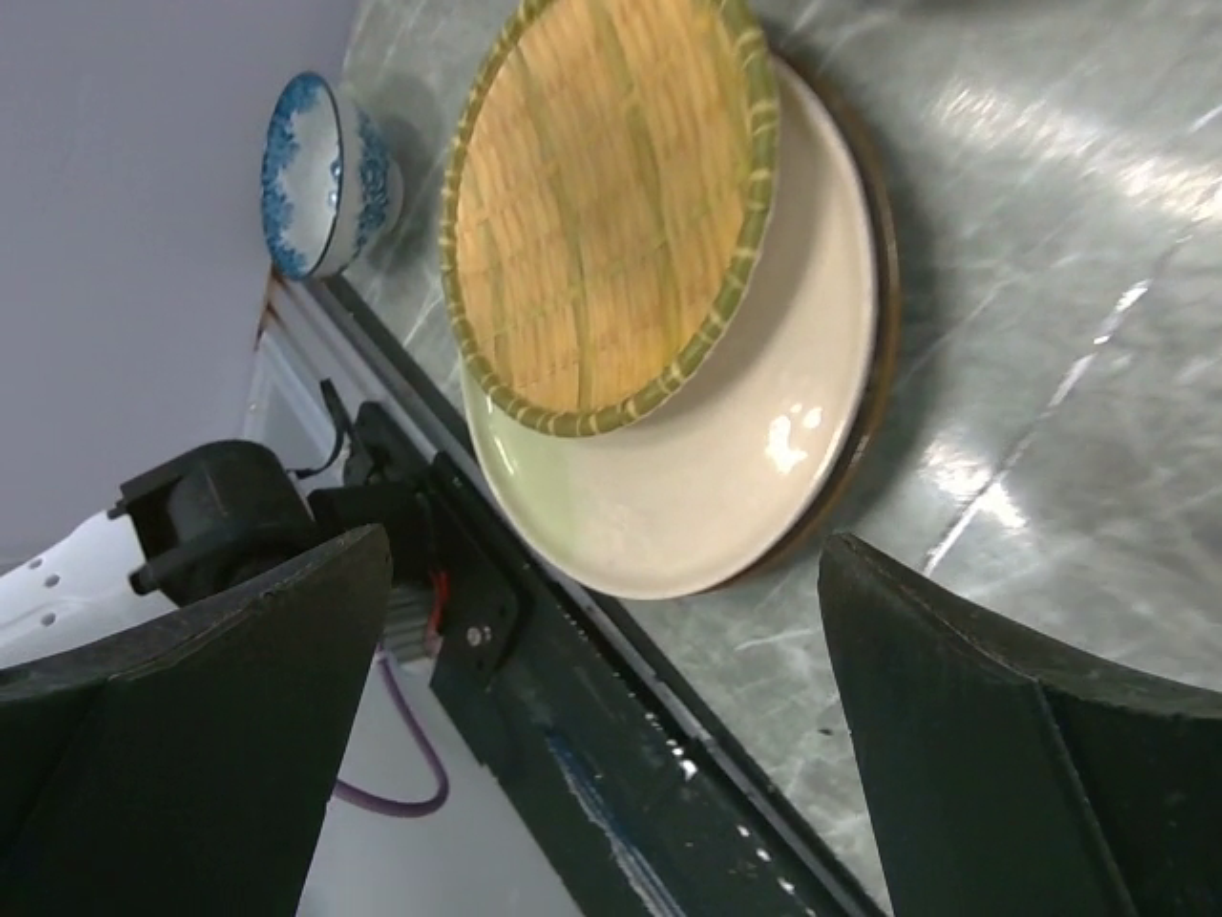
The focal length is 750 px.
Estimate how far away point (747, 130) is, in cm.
22.7
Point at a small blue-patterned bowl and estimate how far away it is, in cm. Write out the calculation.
Pixel: (346, 176)
Edge pixels: (332, 88), (332, 274)
Apparent span = 274 − 88 = 186 px
Real span ≈ 9.9 cm
Distance = focal length × real span / apparent span = 750 × 9.9 / 186 = 39.9 cm
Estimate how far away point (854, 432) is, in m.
0.228
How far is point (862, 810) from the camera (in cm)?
26.4
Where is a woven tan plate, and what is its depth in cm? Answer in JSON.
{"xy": [608, 190], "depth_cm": 28.7}
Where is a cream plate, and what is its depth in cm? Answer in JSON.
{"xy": [659, 507], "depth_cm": 28.6}
